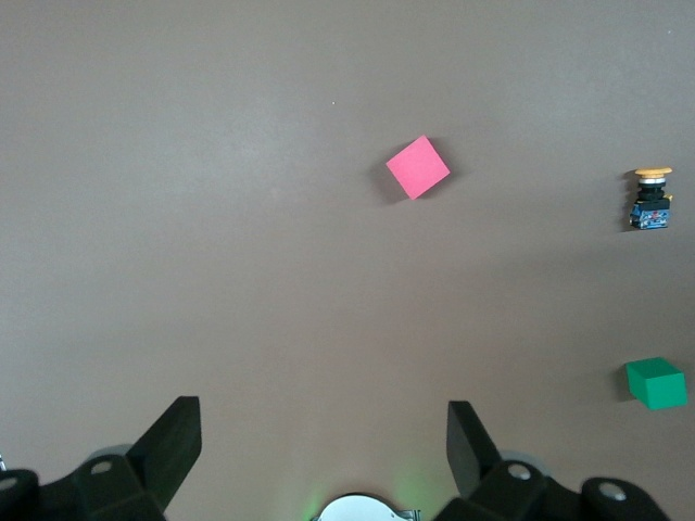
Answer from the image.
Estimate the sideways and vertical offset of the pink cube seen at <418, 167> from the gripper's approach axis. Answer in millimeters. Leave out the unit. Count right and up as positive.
(97, 154)
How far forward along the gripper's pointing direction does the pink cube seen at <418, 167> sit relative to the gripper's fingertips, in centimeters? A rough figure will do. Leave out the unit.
39
